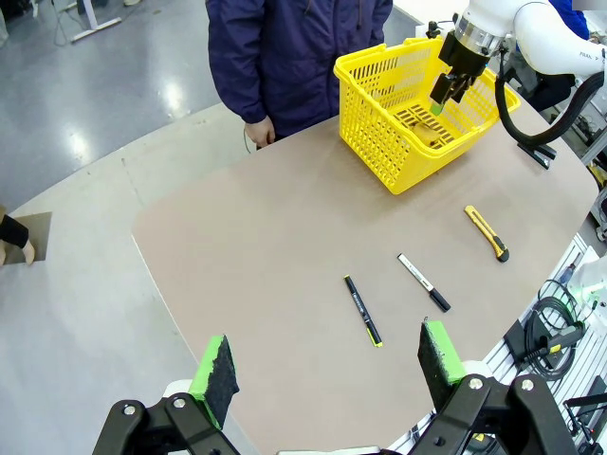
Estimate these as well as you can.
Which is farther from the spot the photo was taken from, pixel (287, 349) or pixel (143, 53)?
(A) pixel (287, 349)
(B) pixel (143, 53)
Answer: B
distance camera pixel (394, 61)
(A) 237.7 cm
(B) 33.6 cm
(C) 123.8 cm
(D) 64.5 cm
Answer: D
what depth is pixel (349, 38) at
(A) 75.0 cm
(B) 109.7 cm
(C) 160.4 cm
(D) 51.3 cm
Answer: A
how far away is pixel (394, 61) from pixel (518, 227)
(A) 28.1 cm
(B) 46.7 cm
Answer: B
